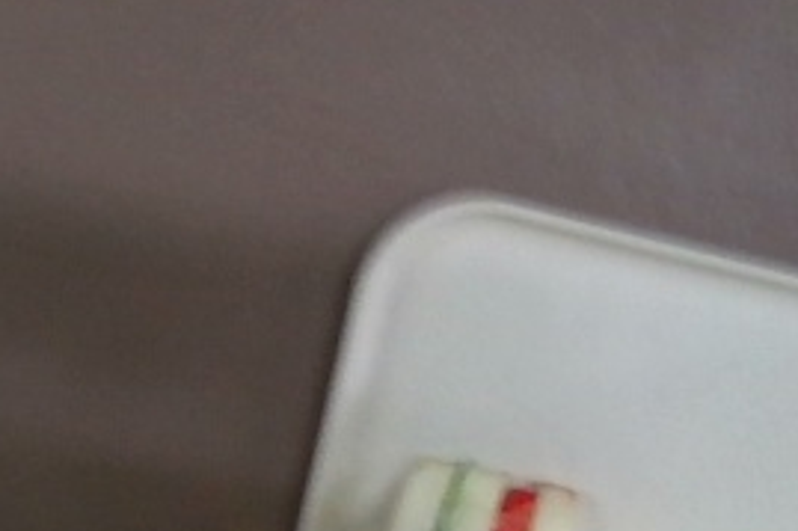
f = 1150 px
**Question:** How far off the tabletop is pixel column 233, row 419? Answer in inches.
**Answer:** 0.0

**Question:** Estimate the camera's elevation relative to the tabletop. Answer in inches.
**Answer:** 13.2

